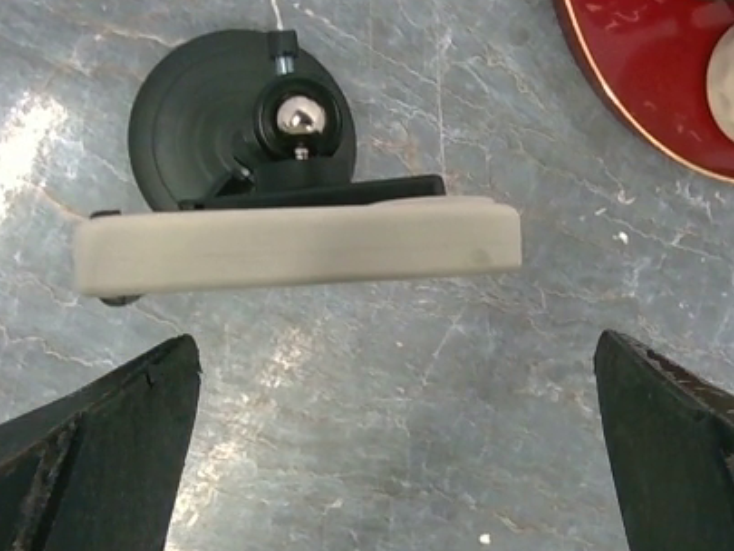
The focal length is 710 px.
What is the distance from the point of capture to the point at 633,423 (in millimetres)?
122

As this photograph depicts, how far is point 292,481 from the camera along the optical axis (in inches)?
15.51

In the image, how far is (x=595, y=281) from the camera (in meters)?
0.429

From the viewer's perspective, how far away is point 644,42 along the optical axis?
1.357 feet

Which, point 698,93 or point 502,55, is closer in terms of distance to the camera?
point 502,55

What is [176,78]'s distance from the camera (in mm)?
340

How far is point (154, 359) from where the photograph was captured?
132 millimetres

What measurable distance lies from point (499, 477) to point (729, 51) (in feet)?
0.946

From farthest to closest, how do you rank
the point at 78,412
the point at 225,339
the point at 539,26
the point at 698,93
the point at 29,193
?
the point at 698,93
the point at 539,26
the point at 225,339
the point at 29,193
the point at 78,412

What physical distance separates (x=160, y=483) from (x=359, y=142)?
0.906 ft

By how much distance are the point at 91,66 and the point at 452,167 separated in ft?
0.626

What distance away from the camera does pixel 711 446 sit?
0.091 meters

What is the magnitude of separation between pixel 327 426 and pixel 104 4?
0.795ft

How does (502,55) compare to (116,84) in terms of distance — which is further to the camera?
(502,55)

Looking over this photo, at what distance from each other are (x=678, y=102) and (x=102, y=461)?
41.5 centimetres

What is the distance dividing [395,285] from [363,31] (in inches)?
5.41

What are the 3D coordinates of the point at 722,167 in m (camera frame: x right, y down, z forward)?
(0.222, -0.068, 0.432)

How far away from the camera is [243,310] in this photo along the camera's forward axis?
0.376 metres

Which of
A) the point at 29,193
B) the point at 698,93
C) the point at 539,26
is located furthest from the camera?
the point at 698,93

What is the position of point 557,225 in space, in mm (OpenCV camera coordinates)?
(113, -30, 418)

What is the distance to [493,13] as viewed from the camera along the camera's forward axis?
0.392 m

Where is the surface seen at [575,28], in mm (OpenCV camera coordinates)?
(114, -135, 379)

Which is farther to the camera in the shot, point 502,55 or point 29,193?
point 502,55
